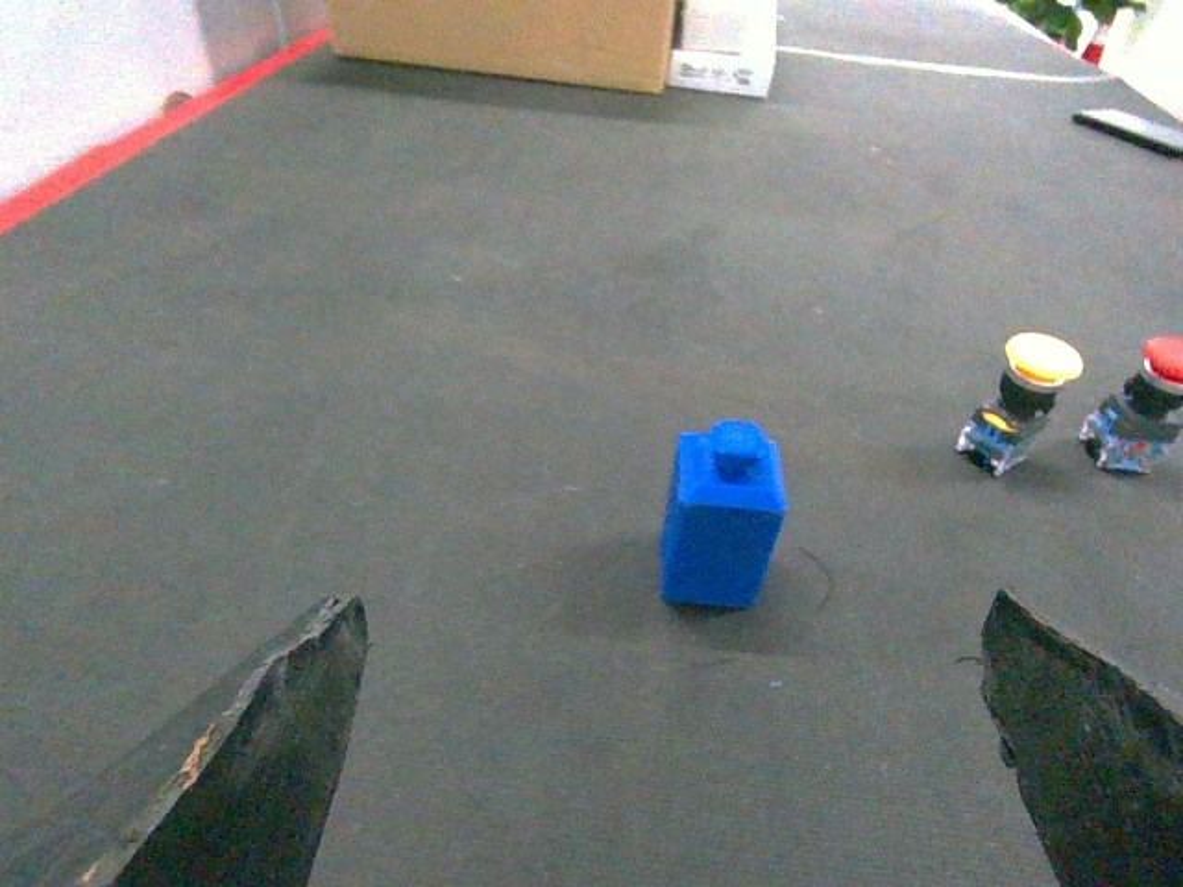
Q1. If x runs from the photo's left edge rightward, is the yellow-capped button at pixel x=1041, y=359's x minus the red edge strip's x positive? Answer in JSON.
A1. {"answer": "yes"}

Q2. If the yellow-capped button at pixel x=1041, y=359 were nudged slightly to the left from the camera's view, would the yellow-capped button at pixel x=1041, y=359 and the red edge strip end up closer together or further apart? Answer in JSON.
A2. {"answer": "closer together"}

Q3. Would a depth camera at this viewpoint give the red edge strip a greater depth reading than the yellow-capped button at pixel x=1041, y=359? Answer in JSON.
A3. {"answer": "yes"}

